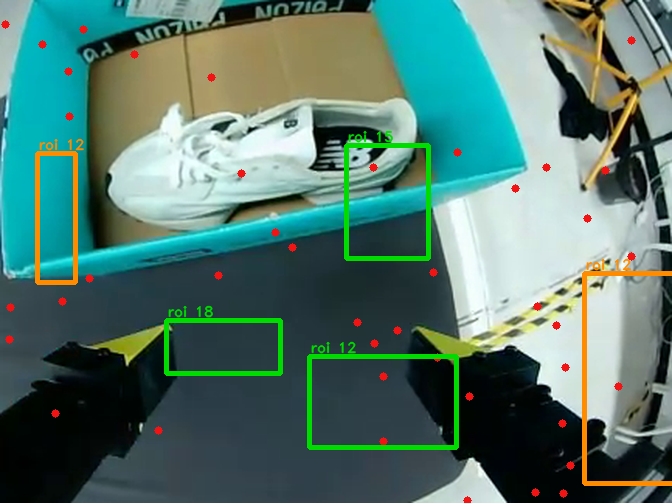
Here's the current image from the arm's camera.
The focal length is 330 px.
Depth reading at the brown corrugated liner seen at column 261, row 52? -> 33.5 centimetres.
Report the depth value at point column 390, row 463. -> 35.4 centimetres.
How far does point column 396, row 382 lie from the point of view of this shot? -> 35.6 centimetres.
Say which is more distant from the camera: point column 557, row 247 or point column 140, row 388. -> Point column 557, row 247.
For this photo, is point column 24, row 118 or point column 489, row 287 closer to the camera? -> Point column 24, row 118.
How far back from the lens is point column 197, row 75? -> 32.0 centimetres.
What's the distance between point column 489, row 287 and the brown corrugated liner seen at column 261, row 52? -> 123.0 centimetres.
